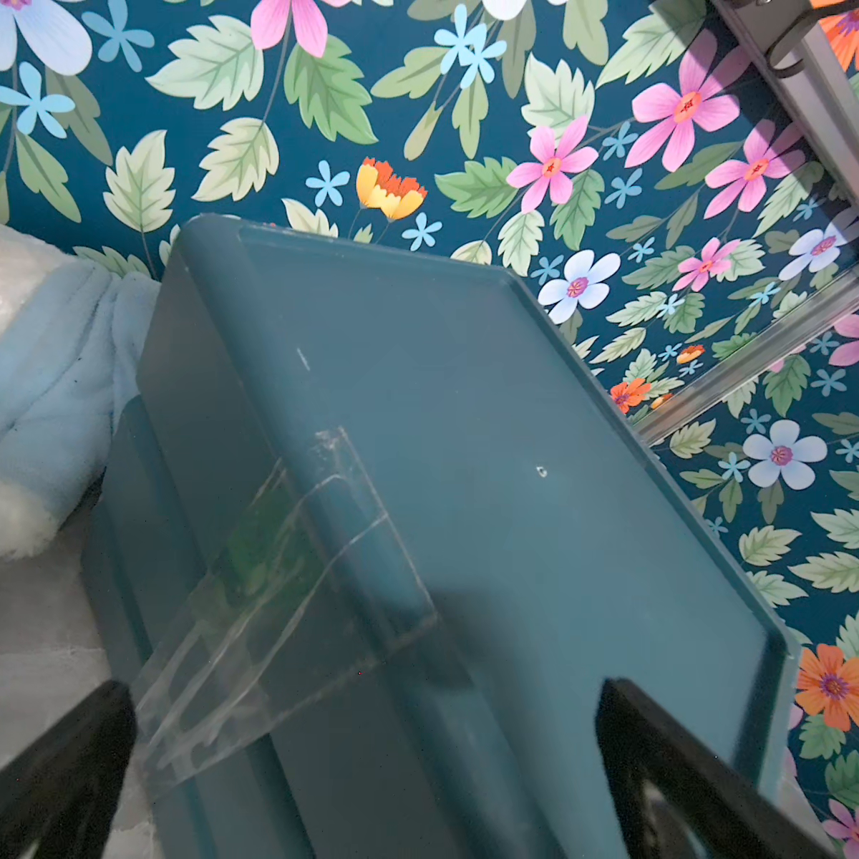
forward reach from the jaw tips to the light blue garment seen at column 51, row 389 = 16 centimetres
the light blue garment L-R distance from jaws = left by 16 centimetres
